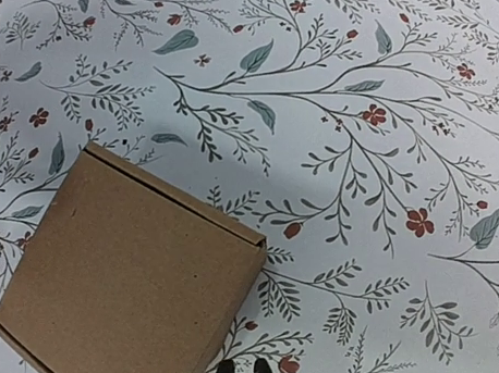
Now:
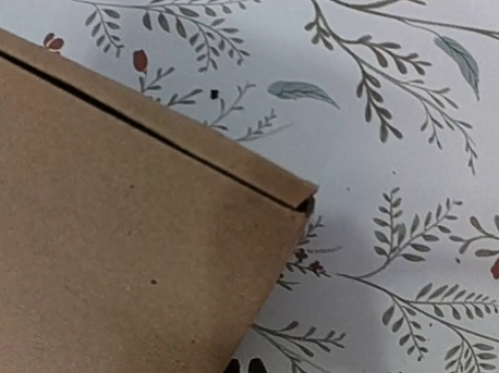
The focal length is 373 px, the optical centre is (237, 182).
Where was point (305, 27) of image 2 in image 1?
[174, 104]
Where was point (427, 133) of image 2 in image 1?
[237, 155]
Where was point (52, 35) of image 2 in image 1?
[42, 108]
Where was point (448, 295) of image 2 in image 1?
hidden
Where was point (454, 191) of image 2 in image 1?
[254, 186]
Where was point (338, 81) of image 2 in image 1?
[188, 131]
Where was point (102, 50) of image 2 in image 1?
[69, 119]
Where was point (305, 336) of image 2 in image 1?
hidden
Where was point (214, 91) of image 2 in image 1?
[124, 140]
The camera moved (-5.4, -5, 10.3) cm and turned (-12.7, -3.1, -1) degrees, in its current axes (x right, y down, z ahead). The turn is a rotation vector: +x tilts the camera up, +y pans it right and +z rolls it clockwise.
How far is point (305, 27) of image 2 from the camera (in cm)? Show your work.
Match in image 1: (174, 104)
Lens distortion: too large to triangulate
Depth by eye ≈ 12.7 cm
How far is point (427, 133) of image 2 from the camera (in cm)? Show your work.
Match in image 1: (237, 155)
Lens distortion: too large to triangulate
Depth by eye ≈ 11.9 cm
